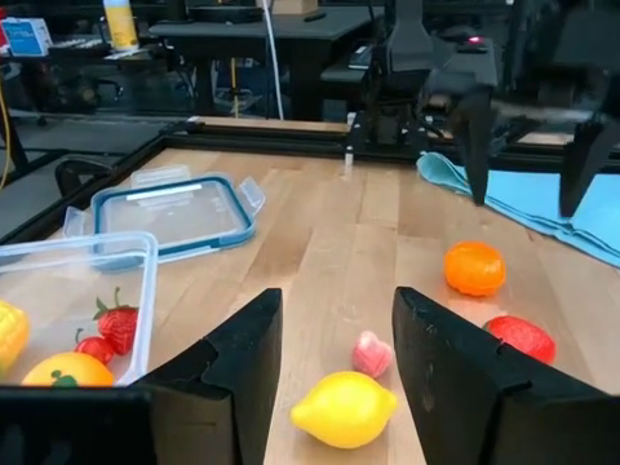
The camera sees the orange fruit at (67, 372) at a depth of 239 mm.
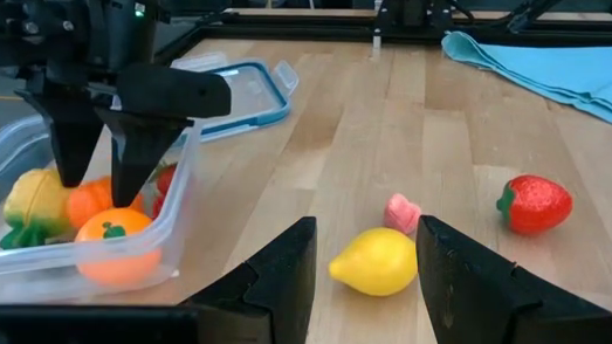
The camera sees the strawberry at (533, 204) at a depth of 256 mm.
